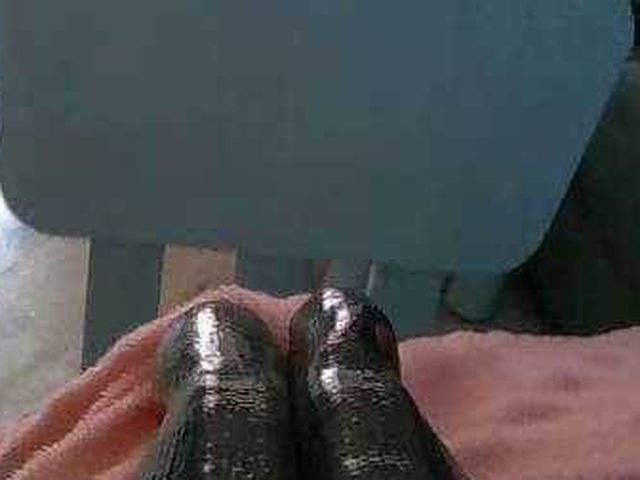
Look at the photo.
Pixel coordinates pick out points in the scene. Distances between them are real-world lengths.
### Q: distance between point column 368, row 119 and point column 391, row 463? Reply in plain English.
They're about 409 mm apart.

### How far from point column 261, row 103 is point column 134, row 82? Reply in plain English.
That's roughly 72 mm.

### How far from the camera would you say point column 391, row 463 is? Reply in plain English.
It's roughly 64 mm from the lens.

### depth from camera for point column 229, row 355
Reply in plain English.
That's 85 mm.

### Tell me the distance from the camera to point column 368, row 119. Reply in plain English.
462 mm from the camera.

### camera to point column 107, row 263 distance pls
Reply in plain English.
Around 469 mm.

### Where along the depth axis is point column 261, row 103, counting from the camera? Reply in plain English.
445 mm.

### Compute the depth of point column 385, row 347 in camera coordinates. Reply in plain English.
Somewhere near 88 mm.

